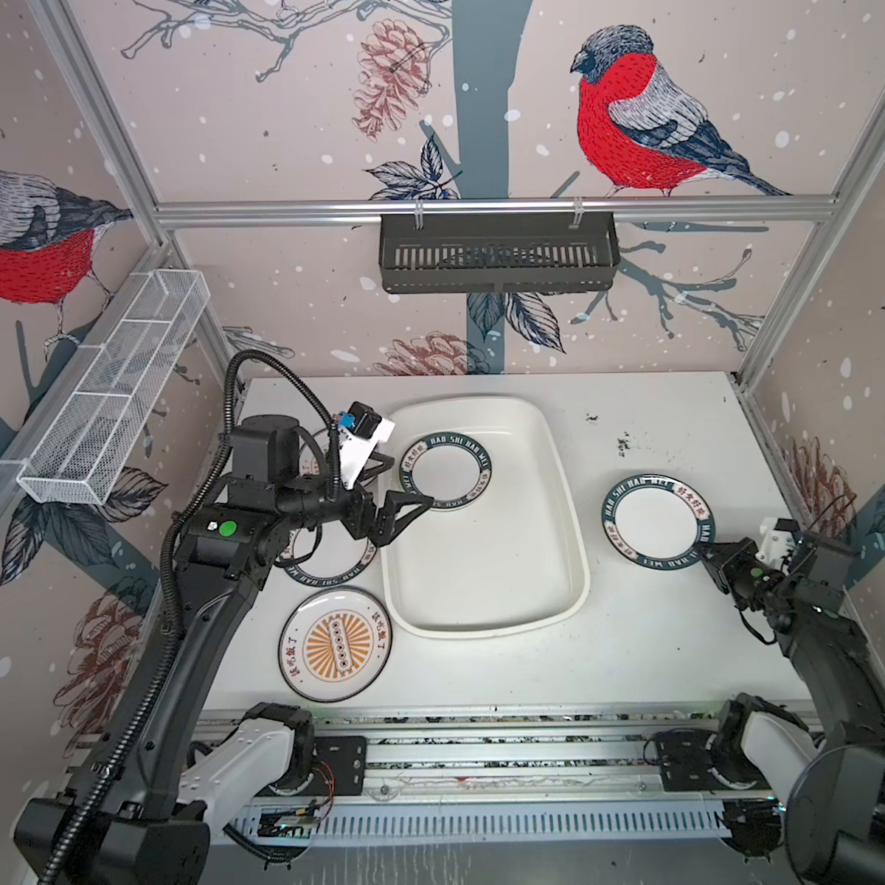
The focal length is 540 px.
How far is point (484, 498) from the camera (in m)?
1.019
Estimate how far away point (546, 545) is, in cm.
96.5
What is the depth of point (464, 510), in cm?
98.5
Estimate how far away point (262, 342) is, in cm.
120.6
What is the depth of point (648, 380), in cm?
123.0
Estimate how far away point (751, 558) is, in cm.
77.0
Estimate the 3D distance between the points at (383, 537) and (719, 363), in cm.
97.1
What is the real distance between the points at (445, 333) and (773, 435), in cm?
75.8
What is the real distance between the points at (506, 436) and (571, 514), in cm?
25.8
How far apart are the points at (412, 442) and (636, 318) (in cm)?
55.5
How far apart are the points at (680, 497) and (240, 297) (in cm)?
94.3
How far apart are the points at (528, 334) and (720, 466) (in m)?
0.485
